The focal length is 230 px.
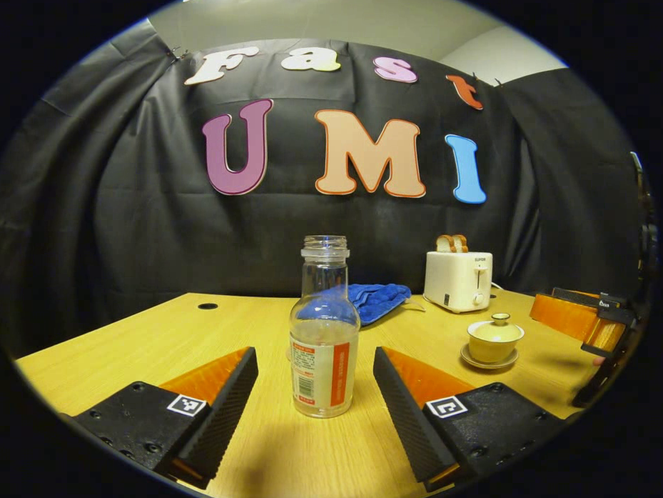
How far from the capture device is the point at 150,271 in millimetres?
586

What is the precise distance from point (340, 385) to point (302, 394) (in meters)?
0.035

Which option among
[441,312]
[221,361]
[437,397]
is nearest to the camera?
[437,397]

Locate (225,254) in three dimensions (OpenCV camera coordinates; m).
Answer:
(-0.316, 0.015, 0.635)

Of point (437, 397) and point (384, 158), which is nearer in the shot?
point (437, 397)

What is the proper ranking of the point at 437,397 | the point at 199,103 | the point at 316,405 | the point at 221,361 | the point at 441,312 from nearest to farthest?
the point at 437,397 < the point at 221,361 < the point at 316,405 < the point at 441,312 < the point at 199,103

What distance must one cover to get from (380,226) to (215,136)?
638mm

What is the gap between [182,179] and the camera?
1.996 ft

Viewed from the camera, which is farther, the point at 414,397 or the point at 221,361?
the point at 221,361

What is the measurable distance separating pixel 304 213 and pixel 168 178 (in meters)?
0.493

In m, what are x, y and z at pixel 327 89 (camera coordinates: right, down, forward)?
(-0.004, -0.633, 0.619)

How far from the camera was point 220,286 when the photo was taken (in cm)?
63.8

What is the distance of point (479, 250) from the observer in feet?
2.219

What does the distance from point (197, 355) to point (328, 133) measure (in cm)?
71.6

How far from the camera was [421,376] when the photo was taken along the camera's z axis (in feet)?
0.320

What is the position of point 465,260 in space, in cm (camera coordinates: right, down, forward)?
(31.3, 2.8, 46.8)

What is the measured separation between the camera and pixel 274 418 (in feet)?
0.510

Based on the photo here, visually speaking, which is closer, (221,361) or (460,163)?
(221,361)

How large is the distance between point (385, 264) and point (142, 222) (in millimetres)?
809

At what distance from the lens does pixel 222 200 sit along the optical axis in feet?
2.068

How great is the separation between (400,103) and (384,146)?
0.243 metres

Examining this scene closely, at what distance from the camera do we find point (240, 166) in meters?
0.616

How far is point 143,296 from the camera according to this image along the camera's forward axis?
0.573 metres
